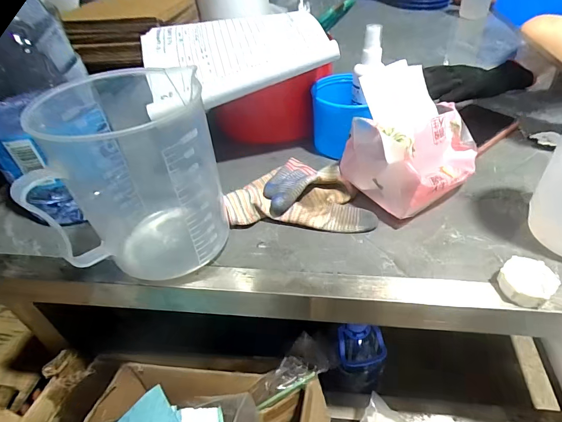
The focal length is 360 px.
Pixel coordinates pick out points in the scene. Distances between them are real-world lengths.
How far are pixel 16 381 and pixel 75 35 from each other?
0.56 m

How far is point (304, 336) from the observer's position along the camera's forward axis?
0.44 meters

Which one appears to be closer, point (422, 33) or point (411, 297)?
point (411, 297)

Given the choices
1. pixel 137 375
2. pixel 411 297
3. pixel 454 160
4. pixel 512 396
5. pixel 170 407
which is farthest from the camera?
pixel 512 396

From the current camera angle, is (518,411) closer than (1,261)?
No

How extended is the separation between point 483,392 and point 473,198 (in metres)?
0.46

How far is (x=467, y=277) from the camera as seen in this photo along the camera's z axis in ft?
0.94

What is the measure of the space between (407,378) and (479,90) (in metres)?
0.50

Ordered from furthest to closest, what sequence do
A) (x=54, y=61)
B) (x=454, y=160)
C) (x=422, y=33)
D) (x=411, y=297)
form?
1. (x=422, y=33)
2. (x=454, y=160)
3. (x=54, y=61)
4. (x=411, y=297)

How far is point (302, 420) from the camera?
0.38 meters

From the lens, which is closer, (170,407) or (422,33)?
(170,407)

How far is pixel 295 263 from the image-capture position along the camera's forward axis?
1.042 ft

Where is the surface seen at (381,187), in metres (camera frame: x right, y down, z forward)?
(0.096, -0.023, 0.328)

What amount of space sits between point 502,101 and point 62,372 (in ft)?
2.33

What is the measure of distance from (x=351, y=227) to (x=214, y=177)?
0.13 m

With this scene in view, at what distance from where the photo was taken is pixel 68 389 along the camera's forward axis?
462 mm

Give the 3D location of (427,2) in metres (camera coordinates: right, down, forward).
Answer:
(0.437, -0.621, 1.023)

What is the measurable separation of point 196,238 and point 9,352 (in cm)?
51.9

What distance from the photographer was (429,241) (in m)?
0.32

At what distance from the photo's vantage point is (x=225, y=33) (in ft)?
1.45

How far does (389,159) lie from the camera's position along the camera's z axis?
1.011ft

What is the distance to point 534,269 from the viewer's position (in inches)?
10.39

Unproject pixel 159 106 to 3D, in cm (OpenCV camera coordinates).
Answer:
(-12.4, -10.8, 38.5)
